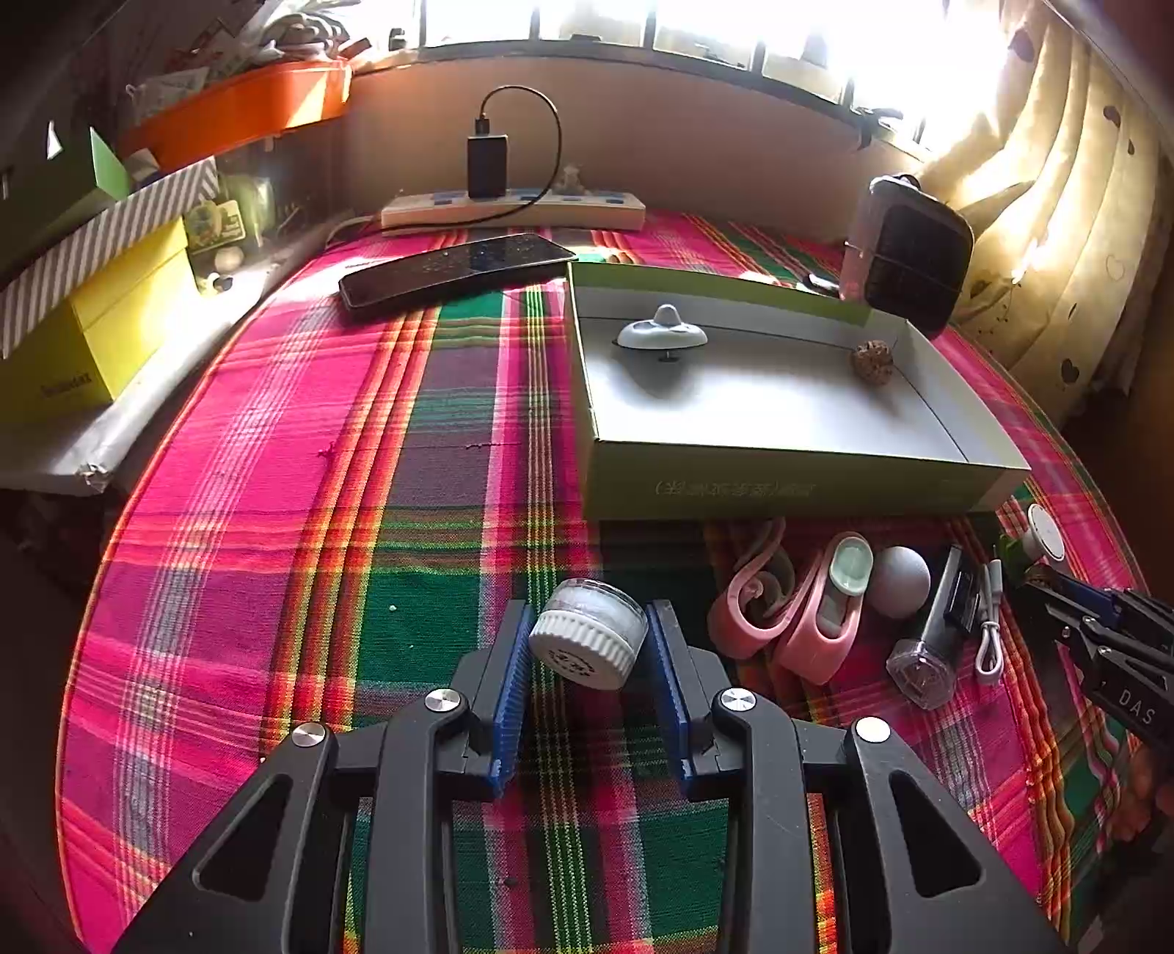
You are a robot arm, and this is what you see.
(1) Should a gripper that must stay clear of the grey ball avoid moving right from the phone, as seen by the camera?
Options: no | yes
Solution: yes
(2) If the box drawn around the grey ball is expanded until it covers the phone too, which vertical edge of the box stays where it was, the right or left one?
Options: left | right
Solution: right
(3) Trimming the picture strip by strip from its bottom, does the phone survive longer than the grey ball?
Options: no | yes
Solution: yes
